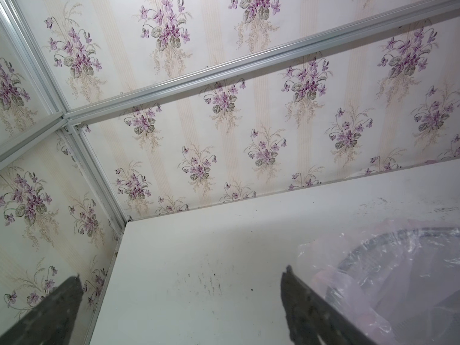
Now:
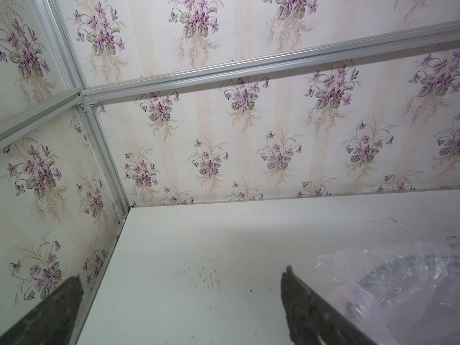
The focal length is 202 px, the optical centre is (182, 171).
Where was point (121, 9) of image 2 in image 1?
[94, 31]
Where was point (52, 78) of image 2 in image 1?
[33, 105]
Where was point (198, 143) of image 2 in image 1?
[185, 150]
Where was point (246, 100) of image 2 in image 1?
[226, 103]
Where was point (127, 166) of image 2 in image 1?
[118, 181]
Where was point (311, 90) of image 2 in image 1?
[286, 85]
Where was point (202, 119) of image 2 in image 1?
[186, 126]
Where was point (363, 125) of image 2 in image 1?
[341, 112]
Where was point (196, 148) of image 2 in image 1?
[184, 155]
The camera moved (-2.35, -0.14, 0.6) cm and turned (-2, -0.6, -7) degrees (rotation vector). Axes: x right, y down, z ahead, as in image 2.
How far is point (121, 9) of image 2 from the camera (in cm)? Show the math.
In image 1: (94, 31)
Lens distortion: small, but non-square pixels can throw off triangulation
Estimated depth ≈ 45.1 cm
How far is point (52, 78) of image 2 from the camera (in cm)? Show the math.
In image 1: (33, 105)
Lens distortion: small, but non-square pixels can throw off triangulation
Estimated depth ≈ 45.7 cm
